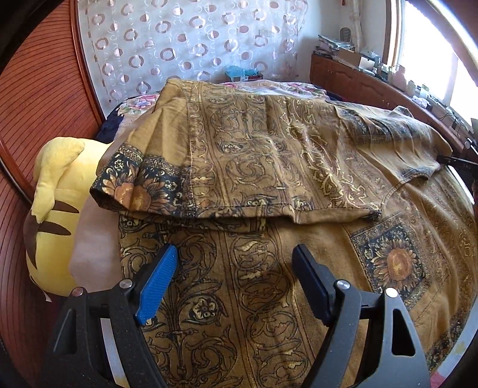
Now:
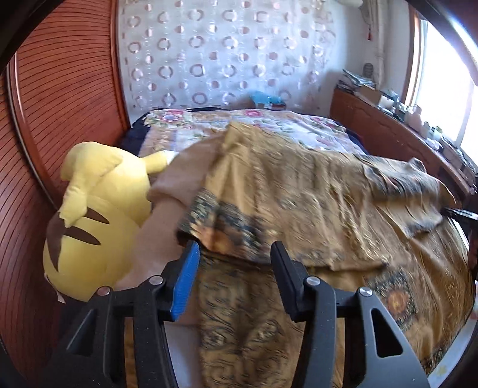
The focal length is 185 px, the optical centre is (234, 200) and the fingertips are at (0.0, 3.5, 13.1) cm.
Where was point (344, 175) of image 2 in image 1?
[308, 115]
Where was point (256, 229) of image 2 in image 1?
[181, 178]
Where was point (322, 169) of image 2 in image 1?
[279, 110]
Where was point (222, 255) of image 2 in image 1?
[140, 213]
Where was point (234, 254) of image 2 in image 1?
[150, 209]
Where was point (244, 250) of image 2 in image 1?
[162, 204]
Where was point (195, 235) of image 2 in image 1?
[107, 191]
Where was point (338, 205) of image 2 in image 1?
[302, 145]
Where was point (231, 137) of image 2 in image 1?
[167, 93]
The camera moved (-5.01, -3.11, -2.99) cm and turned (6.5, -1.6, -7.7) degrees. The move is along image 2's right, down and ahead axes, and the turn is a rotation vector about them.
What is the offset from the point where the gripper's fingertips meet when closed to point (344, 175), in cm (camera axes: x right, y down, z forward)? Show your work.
In image 1: (308, 115)
Lens distortion: too large to triangulate
Depth ≈ 23.1 cm
Right of the camera ≈ 15.8 cm
Down from the camera ≈ -3.6 cm
From the fingertips = (right, down, depth) - fingertips = (15.8, -3.6, 23.1) - (0.0, 3.5, 13.1) = (15.8, -7.1, 10.0) cm
Would the fingertips close on that exact spot? no
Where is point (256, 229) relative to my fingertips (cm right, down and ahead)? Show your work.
In image 1: (181, 178)
Lens distortion: small
With the camera's turn undone = (181, 178) rotated by (-6.5, 1.6, 7.7) degrees = (189, 193)
Disparity in x = 189 - 256 = -67 px
Pixels from centre = 189 - 234 = -45 px
Depth = (focal length * move right - pixels from centre * move ahead) / disparity = (185 * (-5.01) - (-45) * (-2.99)) / (-67) = (-926.85 - 134.55) / (-67) = -1061.4 / (-67) = 15.8 cm
Right of the camera = (x - centre x) * depth / focal length = (256 - 234) * 15.8 / 185 = 1.9 cm
Down from the camera = (y - centre y) * depth / focal length = (229 - 200) * 15.8 / 185 = 2.5 cm
From the fingertips = (right, down, depth) - fingertips = (1.9, 2.5, 15.8) - (0.0, 3.5, 13.1) = (1.9, -1.0, 2.7) cm
Would the fingertips close on that exact spot? no
